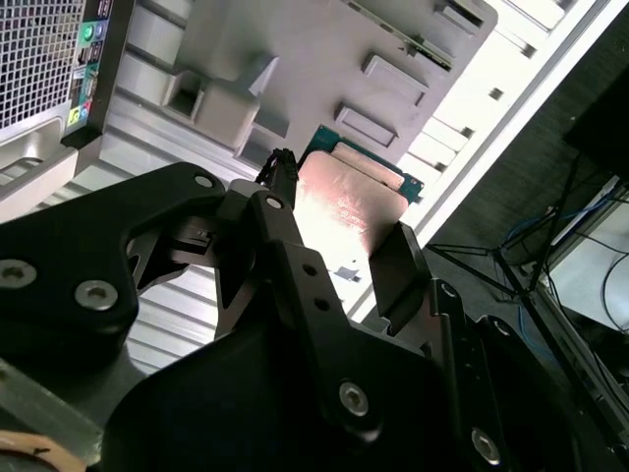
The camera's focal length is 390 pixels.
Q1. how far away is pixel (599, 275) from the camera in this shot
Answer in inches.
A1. 51.4

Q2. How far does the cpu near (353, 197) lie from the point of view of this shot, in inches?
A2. 5.8

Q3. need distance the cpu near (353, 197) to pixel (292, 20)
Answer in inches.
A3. 9.0

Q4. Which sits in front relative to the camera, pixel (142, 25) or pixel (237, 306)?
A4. pixel (237, 306)

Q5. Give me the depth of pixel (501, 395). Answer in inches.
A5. 4.0

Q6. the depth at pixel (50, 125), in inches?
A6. 11.6

